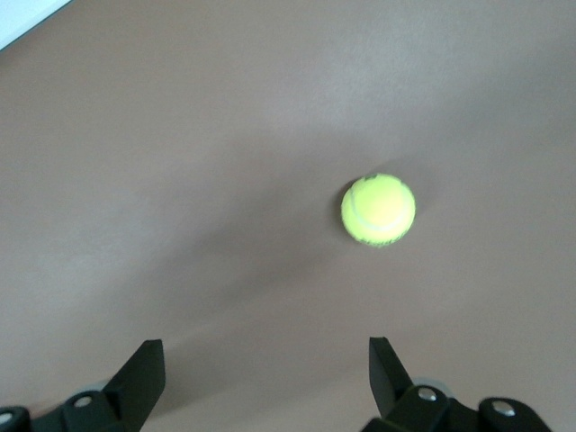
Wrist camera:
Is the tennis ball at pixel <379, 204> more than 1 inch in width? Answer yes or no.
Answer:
yes
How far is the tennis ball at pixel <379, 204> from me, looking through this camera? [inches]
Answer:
11.9
